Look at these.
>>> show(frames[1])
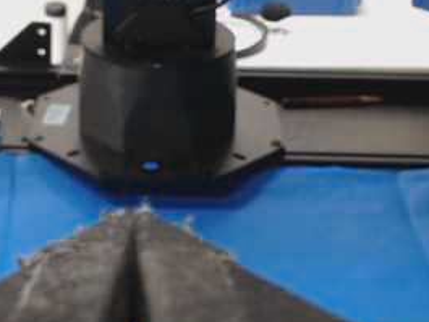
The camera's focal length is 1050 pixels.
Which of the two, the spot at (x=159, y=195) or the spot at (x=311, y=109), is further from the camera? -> The spot at (x=311, y=109), it's more distant.
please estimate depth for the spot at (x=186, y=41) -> About 31.8 inches from the camera.
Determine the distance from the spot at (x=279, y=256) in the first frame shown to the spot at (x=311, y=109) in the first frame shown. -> About 10.1 inches.
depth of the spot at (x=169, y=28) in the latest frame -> Estimated at 31.5 inches.
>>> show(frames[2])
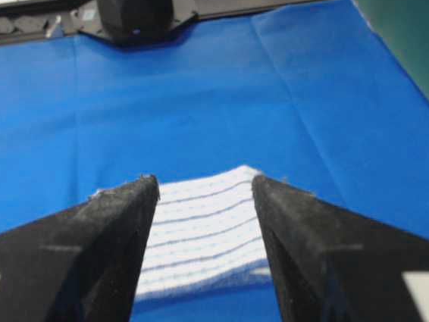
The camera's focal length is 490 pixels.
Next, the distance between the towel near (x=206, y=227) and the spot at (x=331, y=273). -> About 16.6 inches apart.
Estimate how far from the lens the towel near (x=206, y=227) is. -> Looks like 19.7 inches.
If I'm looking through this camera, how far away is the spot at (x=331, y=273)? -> 3.3 inches from the camera.
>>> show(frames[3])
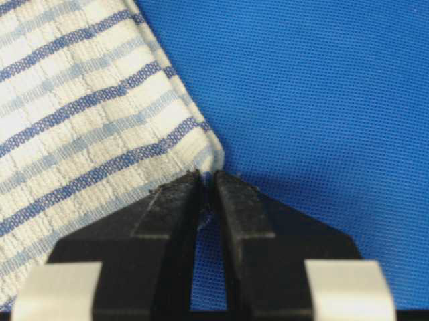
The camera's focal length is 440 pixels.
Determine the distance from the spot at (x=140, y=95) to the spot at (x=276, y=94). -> It comes to 2.2 inches.
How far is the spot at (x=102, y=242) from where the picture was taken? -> It's roughly 3.4 inches from the lens.
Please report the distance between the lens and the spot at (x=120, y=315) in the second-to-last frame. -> About 4.6 inches.
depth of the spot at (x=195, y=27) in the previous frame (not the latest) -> Approximately 33.4 inches.
